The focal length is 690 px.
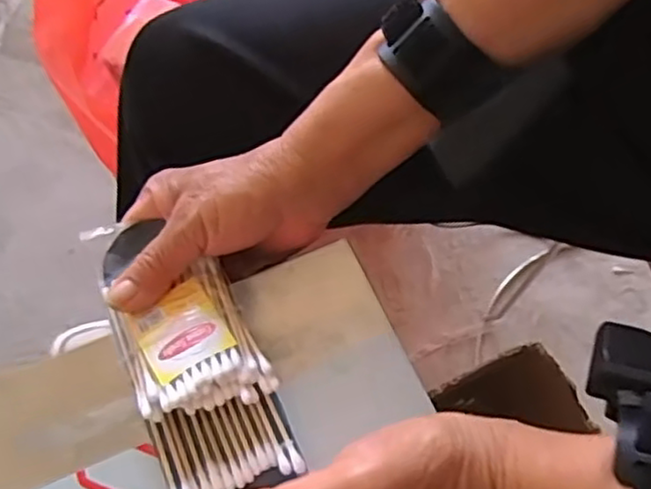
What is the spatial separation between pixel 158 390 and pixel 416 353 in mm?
525

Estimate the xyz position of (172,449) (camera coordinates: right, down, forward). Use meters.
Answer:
(-0.068, 0.092, 0.310)

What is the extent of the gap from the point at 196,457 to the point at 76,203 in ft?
2.095

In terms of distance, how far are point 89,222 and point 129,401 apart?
0.586 meters

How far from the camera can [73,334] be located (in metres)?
0.762

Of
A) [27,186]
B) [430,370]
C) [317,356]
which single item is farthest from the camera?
[27,186]

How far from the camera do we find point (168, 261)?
328 millimetres

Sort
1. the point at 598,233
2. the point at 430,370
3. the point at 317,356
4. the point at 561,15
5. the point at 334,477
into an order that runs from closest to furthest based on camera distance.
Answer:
1. the point at 334,477
2. the point at 561,15
3. the point at 317,356
4. the point at 598,233
5. the point at 430,370

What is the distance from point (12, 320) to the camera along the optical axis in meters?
0.807

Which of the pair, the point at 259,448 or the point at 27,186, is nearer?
the point at 259,448

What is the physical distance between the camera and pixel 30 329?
81.0 cm

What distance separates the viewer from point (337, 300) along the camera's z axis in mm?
346

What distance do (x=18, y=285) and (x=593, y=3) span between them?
726 mm

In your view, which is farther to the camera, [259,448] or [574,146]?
[574,146]

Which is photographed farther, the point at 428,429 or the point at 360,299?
the point at 360,299

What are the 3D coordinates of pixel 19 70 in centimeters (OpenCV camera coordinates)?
(-42.8, -24.3, 96.8)

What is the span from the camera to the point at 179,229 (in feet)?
1.069

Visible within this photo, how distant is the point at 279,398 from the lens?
12.61 inches

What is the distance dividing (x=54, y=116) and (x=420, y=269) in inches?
20.85

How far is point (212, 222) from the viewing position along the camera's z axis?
0.326 metres

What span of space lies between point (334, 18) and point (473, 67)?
0.111m

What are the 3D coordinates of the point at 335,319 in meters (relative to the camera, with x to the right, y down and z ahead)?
(0.005, 0.037, 0.342)

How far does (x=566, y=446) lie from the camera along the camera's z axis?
0.250 meters
